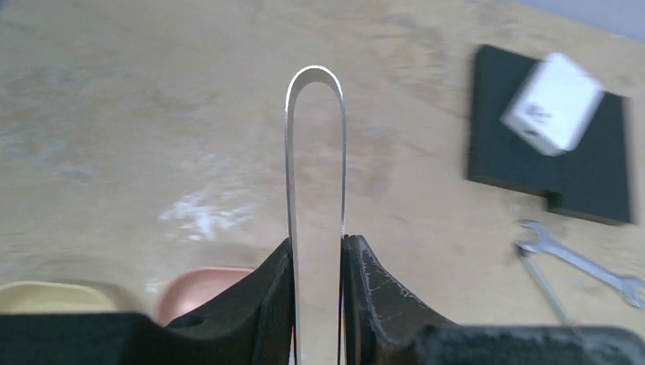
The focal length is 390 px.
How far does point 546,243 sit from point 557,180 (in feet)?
0.226

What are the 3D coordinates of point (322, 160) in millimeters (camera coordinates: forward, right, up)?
(392, 1, 22)

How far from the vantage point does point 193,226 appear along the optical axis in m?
0.357

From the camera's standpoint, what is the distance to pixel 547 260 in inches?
16.02

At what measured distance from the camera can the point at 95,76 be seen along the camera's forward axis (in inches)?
14.76

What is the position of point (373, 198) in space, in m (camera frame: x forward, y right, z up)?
(0.391, 0.052, -0.016)

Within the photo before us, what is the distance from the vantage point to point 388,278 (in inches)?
3.99

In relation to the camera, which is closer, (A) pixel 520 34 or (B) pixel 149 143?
(B) pixel 149 143

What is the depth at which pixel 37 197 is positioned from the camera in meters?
0.343

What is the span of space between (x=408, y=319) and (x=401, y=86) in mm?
385

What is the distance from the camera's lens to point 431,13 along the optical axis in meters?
0.459

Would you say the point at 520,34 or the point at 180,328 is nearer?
the point at 180,328

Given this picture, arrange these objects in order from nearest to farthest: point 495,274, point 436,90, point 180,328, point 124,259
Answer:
point 180,328, point 124,259, point 495,274, point 436,90

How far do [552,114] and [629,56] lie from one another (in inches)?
8.92

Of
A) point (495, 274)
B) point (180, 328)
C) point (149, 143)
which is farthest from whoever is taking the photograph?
point (495, 274)

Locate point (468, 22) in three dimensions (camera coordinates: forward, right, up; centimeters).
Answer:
(46.6, 18.1, 19.7)

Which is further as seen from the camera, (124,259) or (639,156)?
(639,156)

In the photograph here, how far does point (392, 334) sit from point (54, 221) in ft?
1.190

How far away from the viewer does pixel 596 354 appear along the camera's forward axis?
3.1cm

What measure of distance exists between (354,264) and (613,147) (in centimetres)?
46.1

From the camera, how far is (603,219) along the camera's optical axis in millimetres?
412

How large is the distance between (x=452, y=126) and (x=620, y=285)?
0.258 m

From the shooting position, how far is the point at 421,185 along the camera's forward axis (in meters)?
0.403
